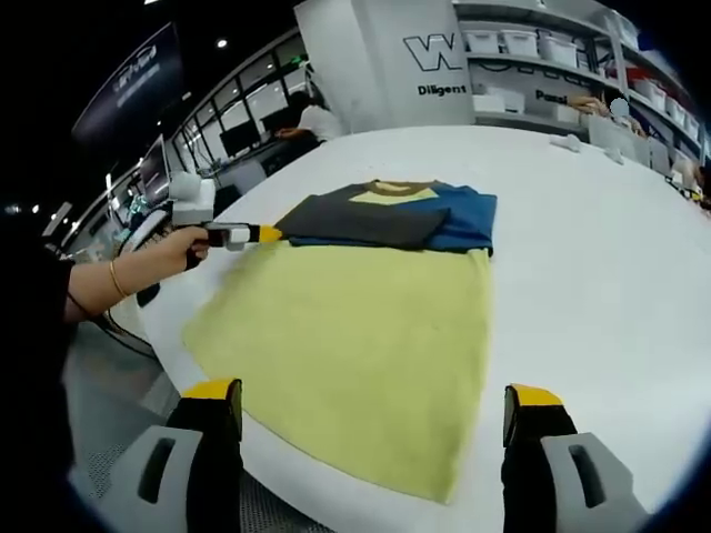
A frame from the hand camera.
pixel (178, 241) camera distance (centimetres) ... 24
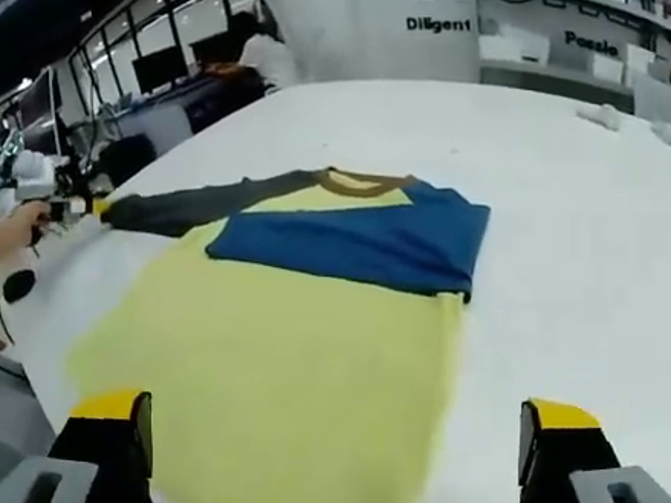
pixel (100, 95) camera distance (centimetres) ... 430
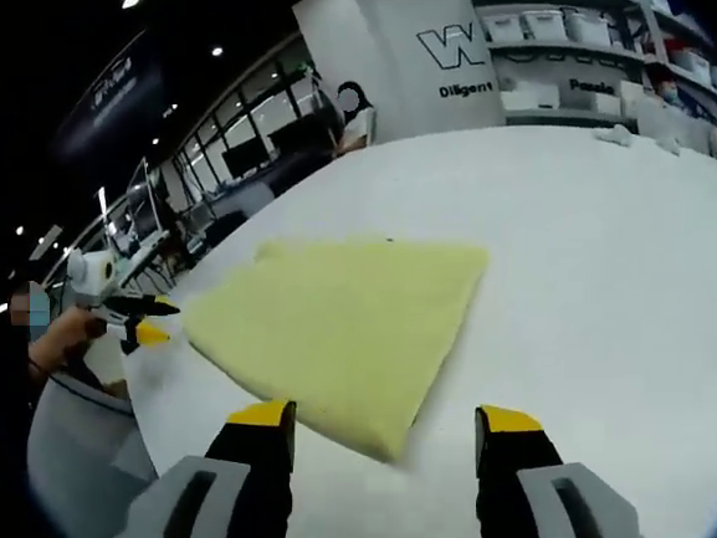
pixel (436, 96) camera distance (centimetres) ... 206
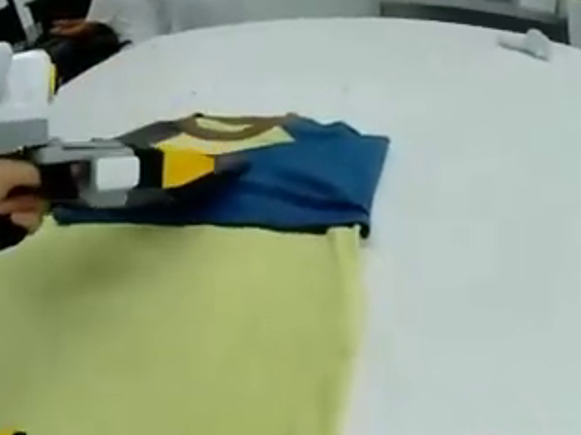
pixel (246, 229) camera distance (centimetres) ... 29
